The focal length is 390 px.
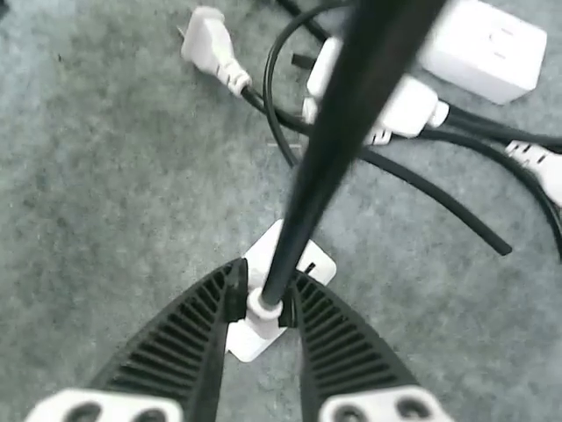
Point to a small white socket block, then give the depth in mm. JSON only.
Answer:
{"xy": [248, 341], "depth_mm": 153}

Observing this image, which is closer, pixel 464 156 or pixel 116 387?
pixel 116 387

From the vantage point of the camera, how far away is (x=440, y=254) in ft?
0.559

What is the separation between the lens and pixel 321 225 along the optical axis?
17.0cm

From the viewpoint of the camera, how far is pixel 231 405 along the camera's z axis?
155mm

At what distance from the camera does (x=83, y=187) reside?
6.60 inches

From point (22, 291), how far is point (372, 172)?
0.501ft

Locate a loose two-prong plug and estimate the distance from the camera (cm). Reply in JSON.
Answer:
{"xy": [209, 48], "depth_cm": 16.2}

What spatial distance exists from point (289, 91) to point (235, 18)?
44 mm

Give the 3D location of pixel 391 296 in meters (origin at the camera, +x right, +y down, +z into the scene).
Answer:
(0.042, 0.036, 0.166)

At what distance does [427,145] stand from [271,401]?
12.8 centimetres

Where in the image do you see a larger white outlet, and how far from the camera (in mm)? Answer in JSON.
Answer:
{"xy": [483, 48], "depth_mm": 167}

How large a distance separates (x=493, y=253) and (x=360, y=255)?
58 millimetres

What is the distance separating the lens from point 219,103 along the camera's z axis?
17.9 centimetres

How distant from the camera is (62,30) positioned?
0.595ft

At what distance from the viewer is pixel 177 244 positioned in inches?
6.51

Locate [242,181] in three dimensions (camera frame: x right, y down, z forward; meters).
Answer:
(-0.021, -0.013, 0.172)

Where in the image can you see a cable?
[395, 105]

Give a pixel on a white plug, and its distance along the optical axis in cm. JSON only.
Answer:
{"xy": [262, 308], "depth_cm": 11.9}

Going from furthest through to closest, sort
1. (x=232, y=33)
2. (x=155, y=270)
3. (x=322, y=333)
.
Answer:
(x=232, y=33) > (x=155, y=270) > (x=322, y=333)

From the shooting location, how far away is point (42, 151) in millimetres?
170

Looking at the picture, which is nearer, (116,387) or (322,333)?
(116,387)
